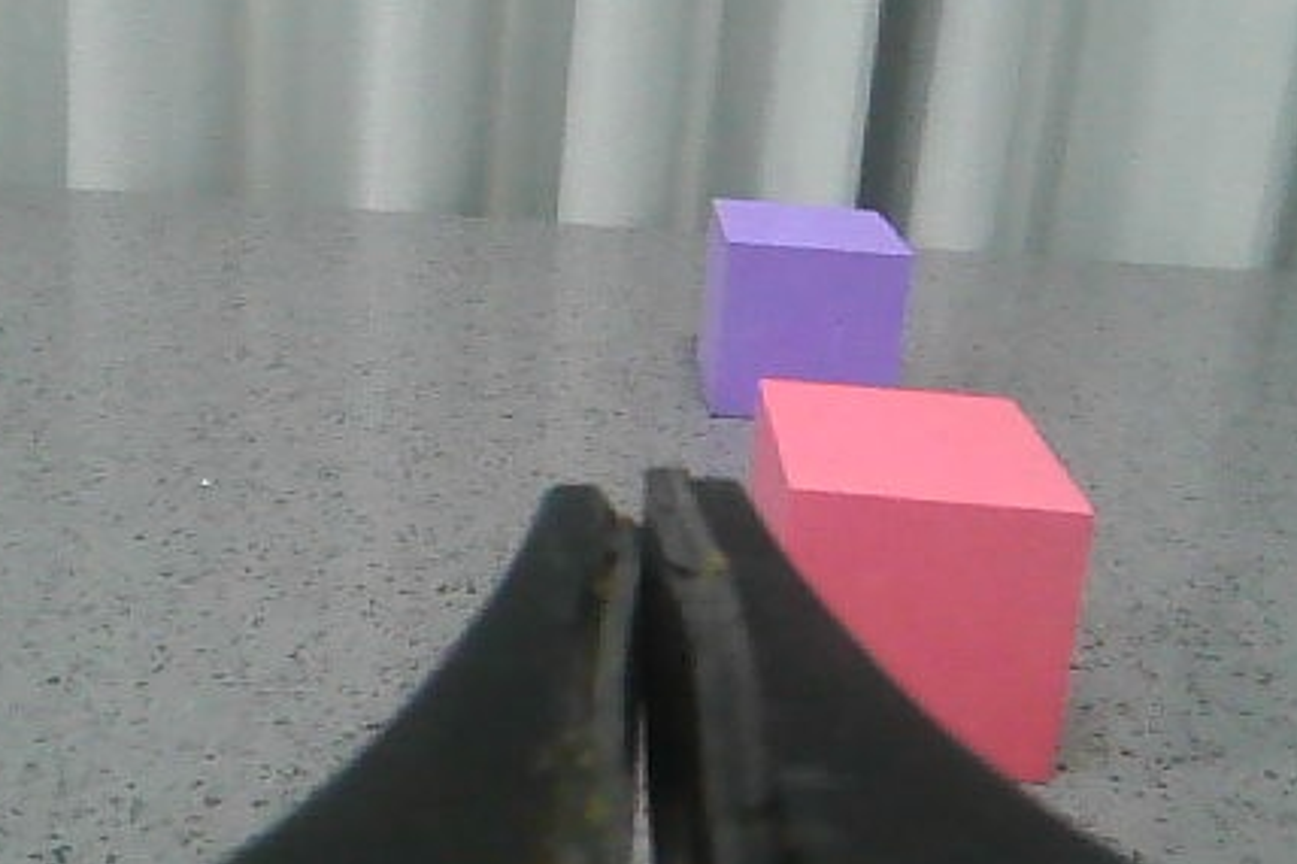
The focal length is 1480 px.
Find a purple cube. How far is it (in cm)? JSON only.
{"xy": [804, 301], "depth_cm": 47.8}
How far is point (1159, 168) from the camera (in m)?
0.755
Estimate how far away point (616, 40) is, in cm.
69.7
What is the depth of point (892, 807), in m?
0.071
